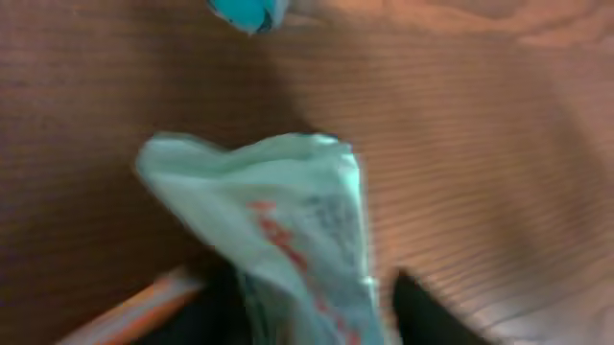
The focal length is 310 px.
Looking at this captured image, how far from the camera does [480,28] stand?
0.597 feet

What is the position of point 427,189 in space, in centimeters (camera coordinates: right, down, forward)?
(5.8, 0.8, 15.4)

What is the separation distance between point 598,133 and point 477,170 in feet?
0.443

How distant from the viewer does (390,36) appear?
15.3 centimetres

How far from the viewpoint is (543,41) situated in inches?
8.19

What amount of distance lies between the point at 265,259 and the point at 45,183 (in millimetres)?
70

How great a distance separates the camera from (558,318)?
18.8 cm

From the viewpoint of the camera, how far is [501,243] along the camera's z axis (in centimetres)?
17.3

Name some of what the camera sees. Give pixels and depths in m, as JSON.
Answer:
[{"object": "blurred pale packet", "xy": [278, 211], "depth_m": 0.091}]

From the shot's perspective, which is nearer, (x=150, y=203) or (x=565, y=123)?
(x=150, y=203)

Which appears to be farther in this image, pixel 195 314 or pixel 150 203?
pixel 150 203

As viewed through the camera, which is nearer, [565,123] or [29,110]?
[29,110]

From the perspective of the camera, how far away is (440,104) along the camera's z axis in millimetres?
163

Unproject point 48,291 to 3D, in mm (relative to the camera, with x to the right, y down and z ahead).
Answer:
(-77, 35, 90)

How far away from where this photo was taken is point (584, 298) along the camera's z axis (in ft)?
0.660

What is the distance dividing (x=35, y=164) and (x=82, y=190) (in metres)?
0.014

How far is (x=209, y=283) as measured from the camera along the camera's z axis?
8.0cm

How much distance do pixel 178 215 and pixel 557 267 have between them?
8.76 inches
